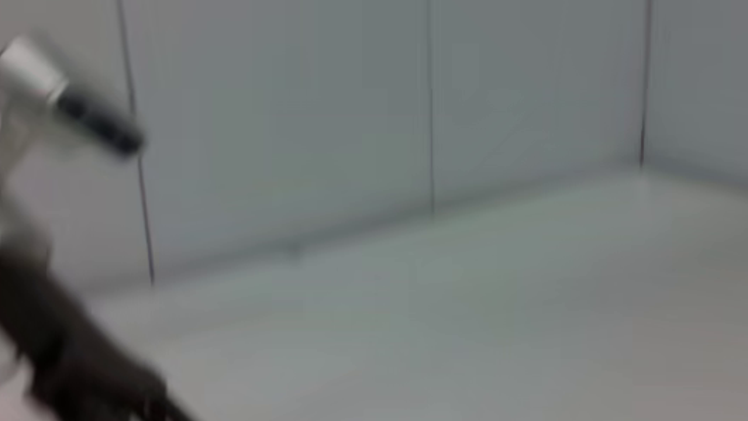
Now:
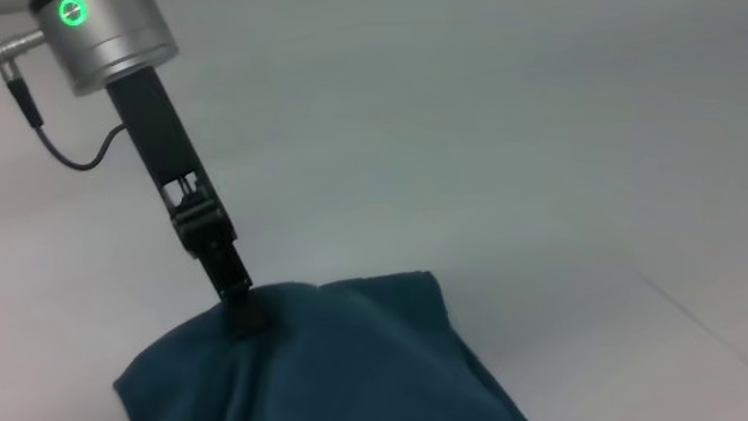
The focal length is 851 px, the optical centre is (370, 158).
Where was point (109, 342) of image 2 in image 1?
out of view
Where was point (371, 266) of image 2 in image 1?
out of view
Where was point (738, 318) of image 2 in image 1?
out of view
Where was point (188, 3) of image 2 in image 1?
[199, 282]
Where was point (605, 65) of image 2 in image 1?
[619, 293]
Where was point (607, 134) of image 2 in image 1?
[637, 358]
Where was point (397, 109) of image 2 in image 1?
[417, 357]
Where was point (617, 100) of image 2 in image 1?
[639, 324]
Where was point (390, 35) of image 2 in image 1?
[401, 289]
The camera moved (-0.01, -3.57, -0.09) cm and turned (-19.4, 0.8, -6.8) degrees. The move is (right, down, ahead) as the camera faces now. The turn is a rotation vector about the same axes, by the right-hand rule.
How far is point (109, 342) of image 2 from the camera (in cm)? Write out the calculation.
In image 1: out of view, so can't triangulate
Depth by eye: about 51.4 cm
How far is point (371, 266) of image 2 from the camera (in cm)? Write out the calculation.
In image 1: out of view, so can't triangulate
Depth by eye: about 57.9 cm
